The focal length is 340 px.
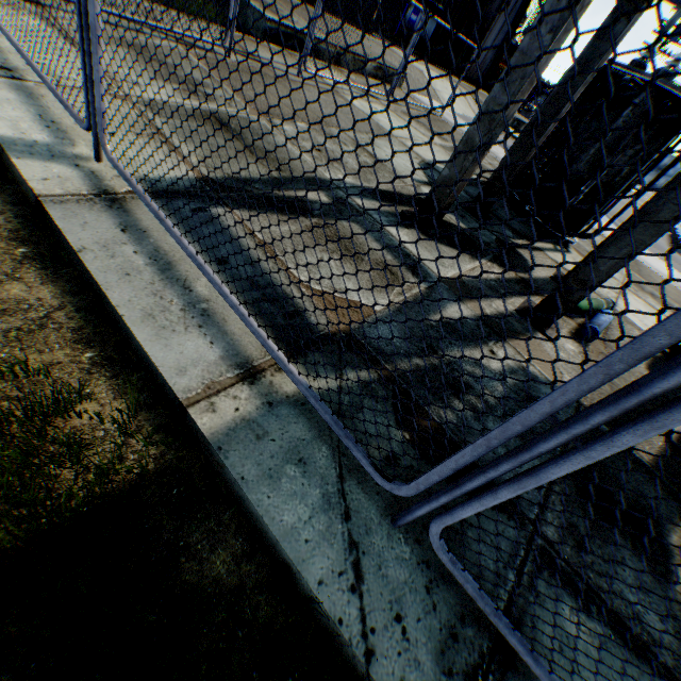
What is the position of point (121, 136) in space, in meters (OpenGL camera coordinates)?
(-2.18, 2.03, -3.39)

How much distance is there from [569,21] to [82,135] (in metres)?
4.90

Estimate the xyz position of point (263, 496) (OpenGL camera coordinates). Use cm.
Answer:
(-40, -82, -178)

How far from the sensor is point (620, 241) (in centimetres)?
371

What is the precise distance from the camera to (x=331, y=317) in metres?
2.92

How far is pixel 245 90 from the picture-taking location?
579 centimetres

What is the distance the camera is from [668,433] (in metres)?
1.01

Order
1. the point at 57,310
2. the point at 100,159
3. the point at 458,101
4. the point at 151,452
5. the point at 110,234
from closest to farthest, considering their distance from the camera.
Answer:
the point at 151,452
the point at 57,310
the point at 110,234
the point at 100,159
the point at 458,101

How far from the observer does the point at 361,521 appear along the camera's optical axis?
1905mm

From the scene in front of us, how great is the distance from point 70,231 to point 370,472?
2.59 metres

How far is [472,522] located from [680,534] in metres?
2.30

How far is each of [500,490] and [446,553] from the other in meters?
0.62

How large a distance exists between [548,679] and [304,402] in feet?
5.97

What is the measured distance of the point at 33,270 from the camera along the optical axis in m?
2.27

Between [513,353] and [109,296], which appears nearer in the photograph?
[109,296]

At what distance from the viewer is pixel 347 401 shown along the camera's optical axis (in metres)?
2.41

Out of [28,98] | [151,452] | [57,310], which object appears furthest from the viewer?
[28,98]

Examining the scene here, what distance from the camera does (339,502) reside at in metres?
1.93

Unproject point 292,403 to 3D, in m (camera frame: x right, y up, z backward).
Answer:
(-0.31, -0.41, -2.21)

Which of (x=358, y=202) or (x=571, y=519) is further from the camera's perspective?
(x=358, y=202)

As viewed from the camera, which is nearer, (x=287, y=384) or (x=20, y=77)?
(x=287, y=384)

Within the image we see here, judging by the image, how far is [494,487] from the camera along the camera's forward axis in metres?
1.46

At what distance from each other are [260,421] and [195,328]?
0.79 m
